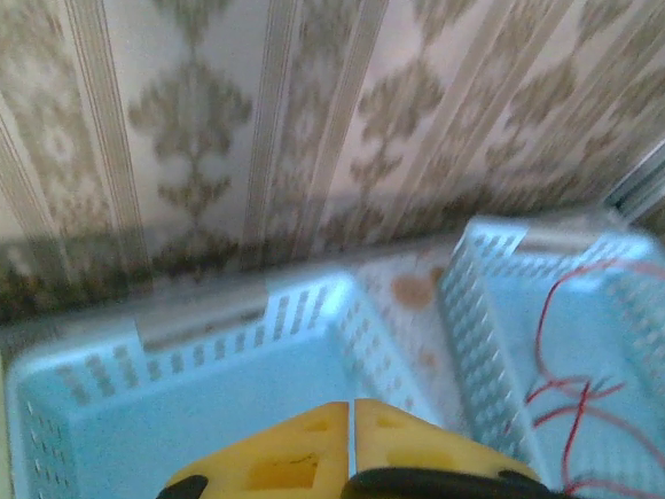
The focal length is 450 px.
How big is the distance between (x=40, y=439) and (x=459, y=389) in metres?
0.29

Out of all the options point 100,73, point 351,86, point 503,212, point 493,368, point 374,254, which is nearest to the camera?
point 100,73

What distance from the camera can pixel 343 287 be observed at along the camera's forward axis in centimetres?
31.7

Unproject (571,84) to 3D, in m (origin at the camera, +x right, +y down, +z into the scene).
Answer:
(0.201, -0.139, 0.369)

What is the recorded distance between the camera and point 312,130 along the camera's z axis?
0.30m

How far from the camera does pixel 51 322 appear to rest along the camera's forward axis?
13.65 inches

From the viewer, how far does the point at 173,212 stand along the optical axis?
0.32 m

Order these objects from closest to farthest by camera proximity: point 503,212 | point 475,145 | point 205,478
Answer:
point 205,478
point 475,145
point 503,212

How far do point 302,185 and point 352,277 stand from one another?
0.279 feet

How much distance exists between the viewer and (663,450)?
14.83 inches

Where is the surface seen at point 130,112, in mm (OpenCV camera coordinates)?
(-108, -73, 242)

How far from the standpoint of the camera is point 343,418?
3.17 inches

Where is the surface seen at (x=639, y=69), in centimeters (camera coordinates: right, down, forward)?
(27.1, -15.9, 38.7)

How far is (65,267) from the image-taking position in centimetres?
31.8

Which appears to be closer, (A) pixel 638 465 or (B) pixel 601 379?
(A) pixel 638 465

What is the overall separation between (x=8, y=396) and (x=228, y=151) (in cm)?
17.9

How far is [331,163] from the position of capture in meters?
0.34

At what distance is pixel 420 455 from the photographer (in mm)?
68

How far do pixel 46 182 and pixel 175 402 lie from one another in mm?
163

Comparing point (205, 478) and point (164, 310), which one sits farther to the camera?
point (164, 310)

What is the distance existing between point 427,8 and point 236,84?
0.12 m

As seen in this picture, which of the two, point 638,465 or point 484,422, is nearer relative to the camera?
point 484,422

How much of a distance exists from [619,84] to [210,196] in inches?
14.65
